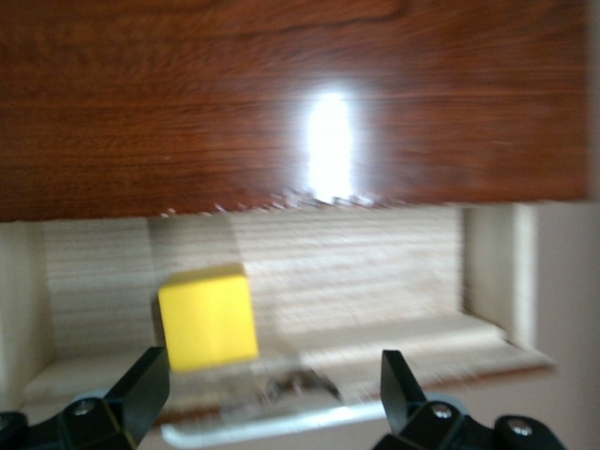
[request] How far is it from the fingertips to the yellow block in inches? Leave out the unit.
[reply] 2.6
